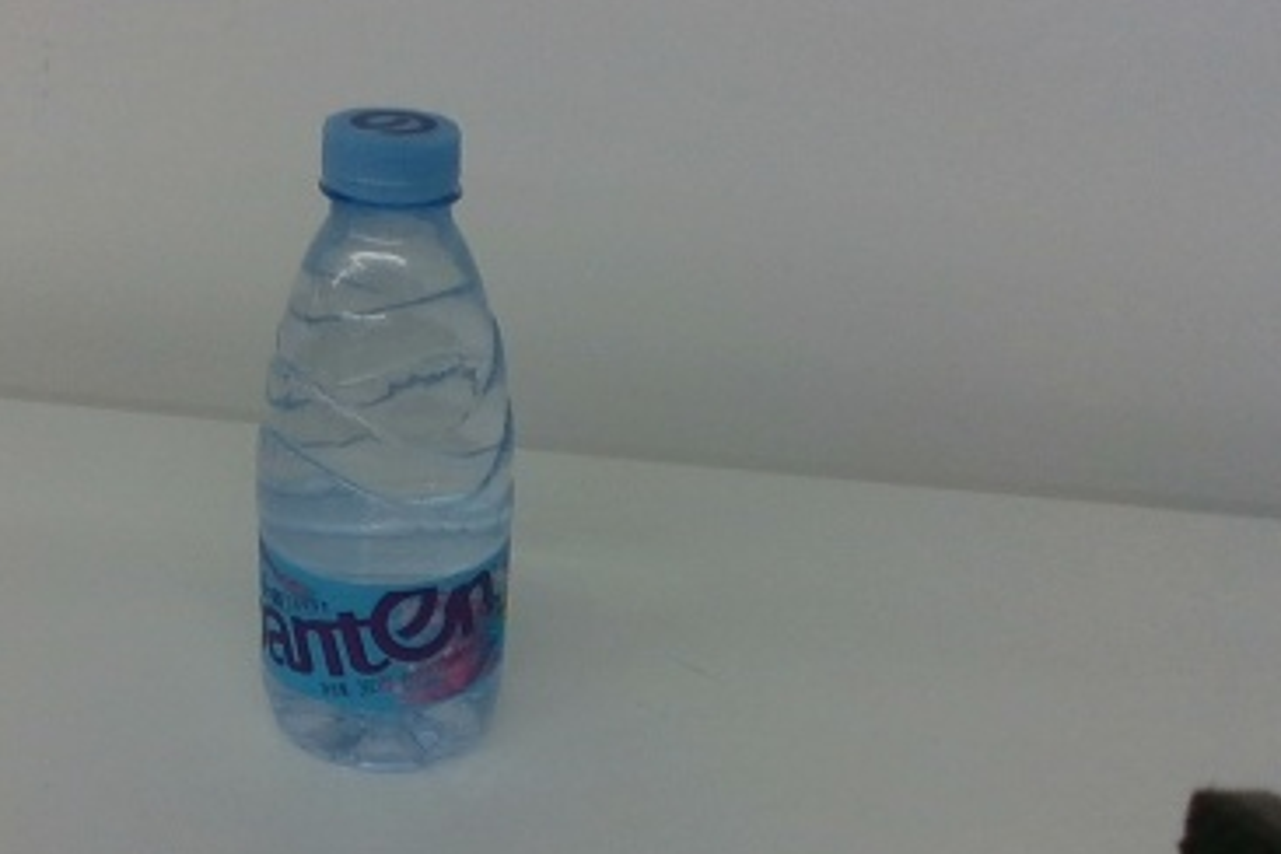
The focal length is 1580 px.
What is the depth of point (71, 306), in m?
0.628
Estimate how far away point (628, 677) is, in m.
0.460
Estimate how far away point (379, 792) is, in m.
0.405
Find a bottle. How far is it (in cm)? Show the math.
Pixel: (383, 446)
Edges: (386, 110), (386, 768)
Apparent size = 768 − 110 = 658 px
Actual size ≈ 16.2 cm
Distance from the camera = focal length × actual size ÷ apparent size = 1580 × 16.2 ÷ 658 = 38.9 cm
